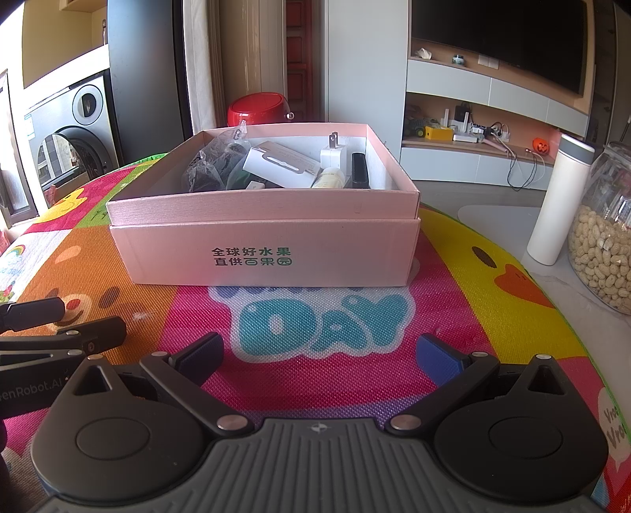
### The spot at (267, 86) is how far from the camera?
Approximately 119.7 cm.

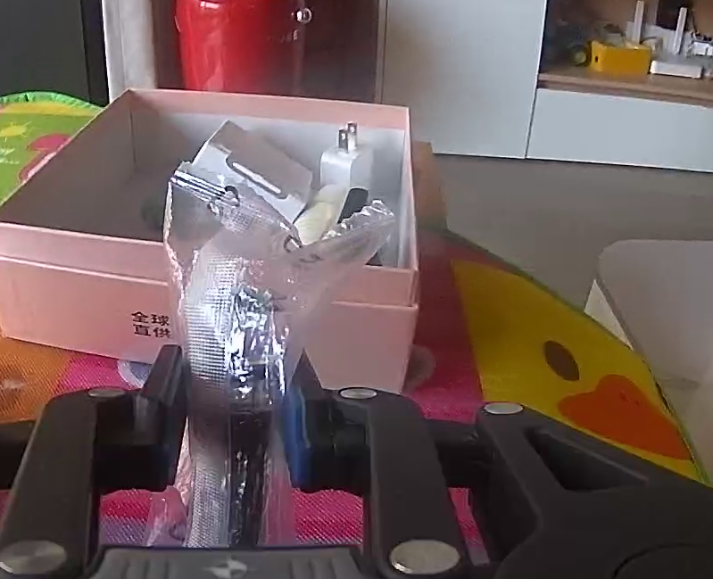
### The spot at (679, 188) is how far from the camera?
Approximately 180.7 cm.

